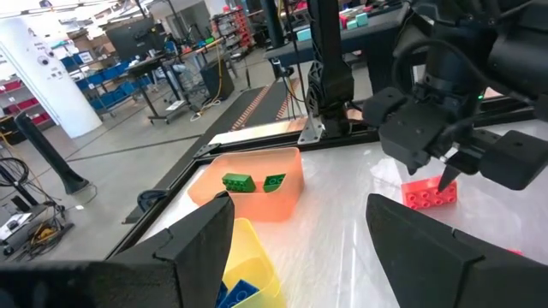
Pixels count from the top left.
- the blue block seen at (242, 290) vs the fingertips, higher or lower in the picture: lower
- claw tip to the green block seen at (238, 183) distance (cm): 41.5
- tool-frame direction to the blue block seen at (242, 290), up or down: down
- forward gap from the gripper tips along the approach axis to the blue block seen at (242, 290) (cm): 15.4
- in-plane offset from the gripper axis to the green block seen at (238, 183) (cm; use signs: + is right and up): [-8.2, -16.8]
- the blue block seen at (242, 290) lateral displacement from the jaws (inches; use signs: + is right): -2.0
